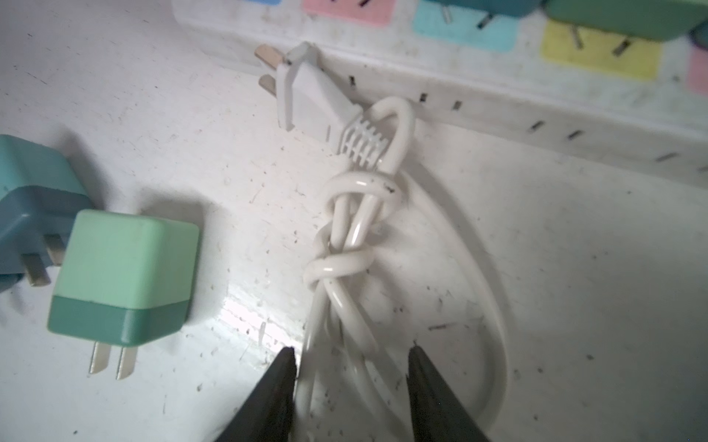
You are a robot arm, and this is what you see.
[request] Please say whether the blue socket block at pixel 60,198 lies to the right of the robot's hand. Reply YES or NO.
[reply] NO
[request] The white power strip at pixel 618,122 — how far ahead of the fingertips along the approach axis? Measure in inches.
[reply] About 0.8 inches, forward only.
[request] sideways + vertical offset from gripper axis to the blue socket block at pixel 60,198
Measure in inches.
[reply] It's 5.0 inches left and 1.8 inches up.
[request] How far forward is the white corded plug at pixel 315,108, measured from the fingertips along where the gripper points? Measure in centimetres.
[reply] 3.3 centimetres from the fingertips.
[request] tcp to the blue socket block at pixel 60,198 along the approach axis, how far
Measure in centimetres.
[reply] Still 4.1 centimetres.
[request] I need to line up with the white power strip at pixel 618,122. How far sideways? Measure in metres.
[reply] 0.086 metres right, roughly.
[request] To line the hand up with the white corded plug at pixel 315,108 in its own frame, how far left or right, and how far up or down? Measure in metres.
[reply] You'd move 0.012 metres left and 0.080 metres up.
